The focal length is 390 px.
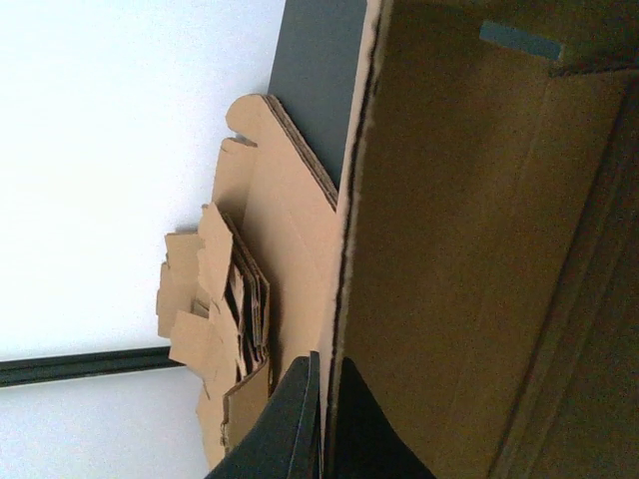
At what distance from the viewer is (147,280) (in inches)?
24.52

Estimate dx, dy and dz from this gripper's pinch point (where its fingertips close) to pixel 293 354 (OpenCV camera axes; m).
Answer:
(-0.025, 0.066, 0.251)

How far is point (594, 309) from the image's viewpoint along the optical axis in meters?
0.127

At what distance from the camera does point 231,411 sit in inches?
12.38

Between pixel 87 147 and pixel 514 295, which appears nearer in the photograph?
pixel 514 295

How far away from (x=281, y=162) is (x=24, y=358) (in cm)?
58.9

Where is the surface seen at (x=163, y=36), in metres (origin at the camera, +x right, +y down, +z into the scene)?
(-0.167, -0.219, 0.413)

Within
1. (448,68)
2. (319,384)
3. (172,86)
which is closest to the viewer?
(319,384)

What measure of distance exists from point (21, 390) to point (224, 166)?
1.674ft

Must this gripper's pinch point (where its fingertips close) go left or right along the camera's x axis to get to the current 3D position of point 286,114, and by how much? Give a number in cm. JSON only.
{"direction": "left", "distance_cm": 3.5}

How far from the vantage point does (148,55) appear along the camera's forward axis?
16.56 inches

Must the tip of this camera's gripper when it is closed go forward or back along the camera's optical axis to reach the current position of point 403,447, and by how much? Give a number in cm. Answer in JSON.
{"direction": "back", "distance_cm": 3.9}

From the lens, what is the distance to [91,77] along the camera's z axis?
41.6cm

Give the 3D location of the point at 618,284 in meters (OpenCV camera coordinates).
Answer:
(0.093, 0.013, 0.121)

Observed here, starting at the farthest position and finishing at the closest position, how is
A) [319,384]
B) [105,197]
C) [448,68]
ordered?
[105,197] → [448,68] → [319,384]

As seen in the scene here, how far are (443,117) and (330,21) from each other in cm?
23.8

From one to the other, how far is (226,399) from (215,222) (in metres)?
0.208

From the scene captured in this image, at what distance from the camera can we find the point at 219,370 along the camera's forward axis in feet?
1.830

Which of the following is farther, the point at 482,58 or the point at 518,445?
the point at 518,445

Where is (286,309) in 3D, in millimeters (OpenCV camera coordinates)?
(-32, 61, 360)

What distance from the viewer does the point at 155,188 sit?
1.715 feet

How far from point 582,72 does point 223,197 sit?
1.454 feet

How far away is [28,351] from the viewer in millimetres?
635

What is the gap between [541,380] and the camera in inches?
5.62

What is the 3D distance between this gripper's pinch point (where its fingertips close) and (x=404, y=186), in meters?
0.061

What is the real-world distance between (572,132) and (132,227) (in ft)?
1.800

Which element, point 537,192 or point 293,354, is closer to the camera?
point 537,192
